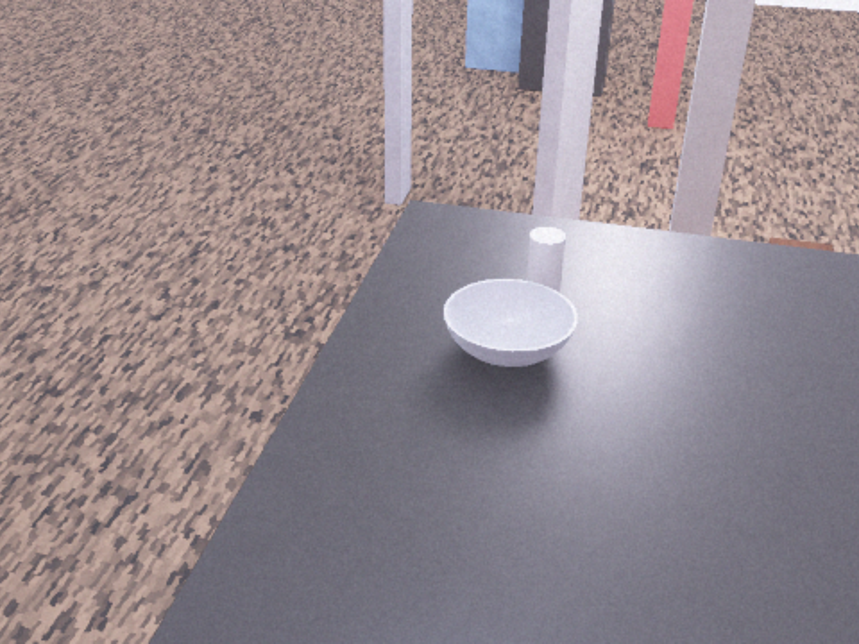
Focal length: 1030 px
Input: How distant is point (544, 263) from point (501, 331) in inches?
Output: 3.2
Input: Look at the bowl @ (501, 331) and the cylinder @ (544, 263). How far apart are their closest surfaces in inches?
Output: 0.7
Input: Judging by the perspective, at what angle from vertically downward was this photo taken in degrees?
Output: 57
